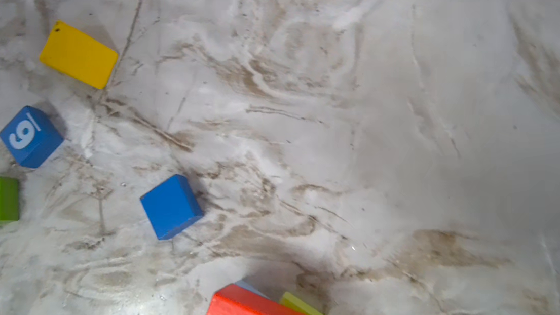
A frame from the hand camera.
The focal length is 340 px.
width of the blue cube at (171, 206)?
3.2 centimetres
Please report the distance between the lens and the blue cube at (171, 206).
22.0 centimetres
